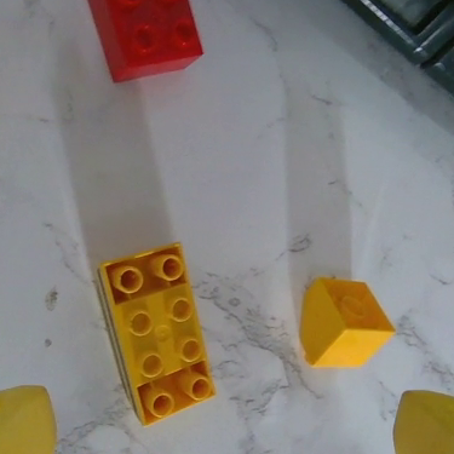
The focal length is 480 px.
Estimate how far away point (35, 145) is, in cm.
17.1
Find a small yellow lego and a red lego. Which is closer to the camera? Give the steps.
Small yellow lego: pixel (345, 321), depth ~ 20.8 cm
Red lego: pixel (141, 23), depth ~ 16.5 cm
Comparison: 16.5 < 20.8
Closer: red lego
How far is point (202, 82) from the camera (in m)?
0.20
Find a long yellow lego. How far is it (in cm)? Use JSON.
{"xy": [155, 334], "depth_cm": 17.5}
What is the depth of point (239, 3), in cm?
20.6
